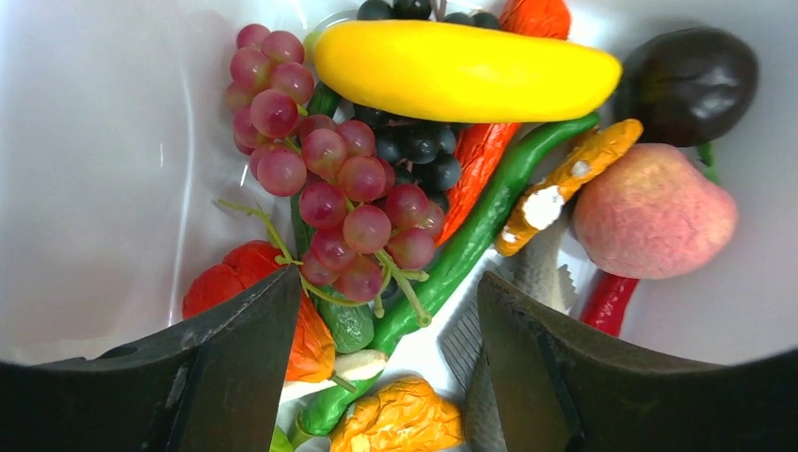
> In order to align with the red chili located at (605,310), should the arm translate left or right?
Right.
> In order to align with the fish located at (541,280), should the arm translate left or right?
Right.
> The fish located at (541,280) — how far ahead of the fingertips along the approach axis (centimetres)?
4.6 centimetres.
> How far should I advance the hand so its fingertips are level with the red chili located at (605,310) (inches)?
1.7 inches.
